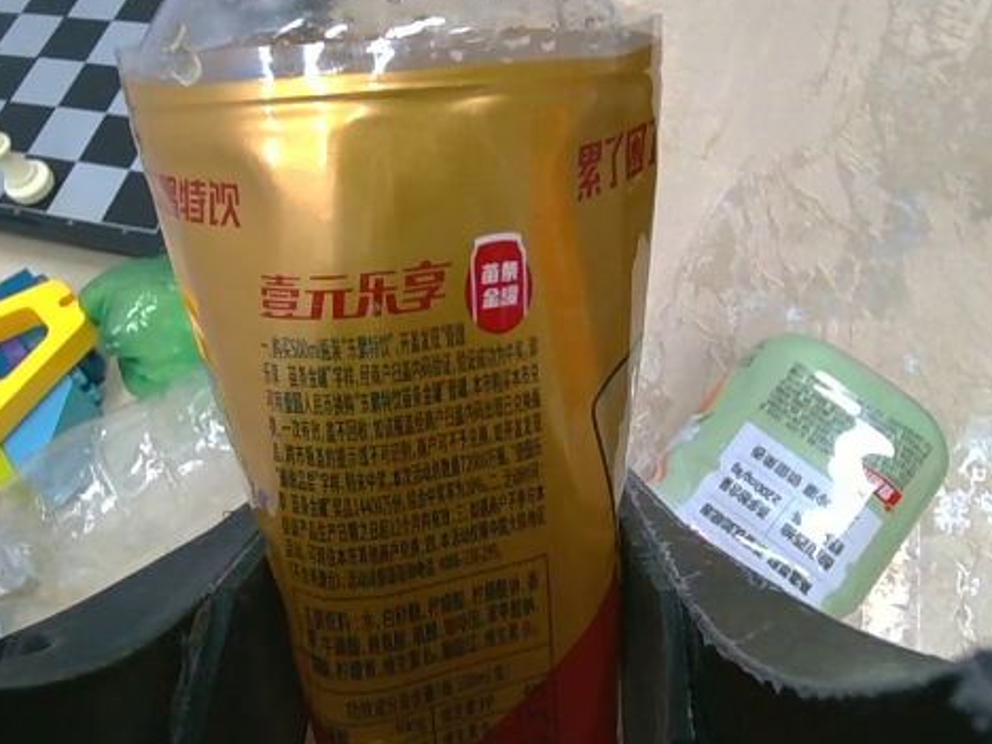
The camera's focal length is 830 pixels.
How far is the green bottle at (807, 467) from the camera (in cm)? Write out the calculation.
Physical size: about 7.6 cm
Edge pixels: (708, 400), (906, 534)
Size in pixels = sqrt((906 - 708)^2 + (534 - 400)^2) = 239 px
Distance = focal length * physical size / size in pixels = 830 * 7.6 / 239 = 26.4 cm
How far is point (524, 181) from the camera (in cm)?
7.9
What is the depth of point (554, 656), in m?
0.071
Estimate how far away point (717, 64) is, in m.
0.452
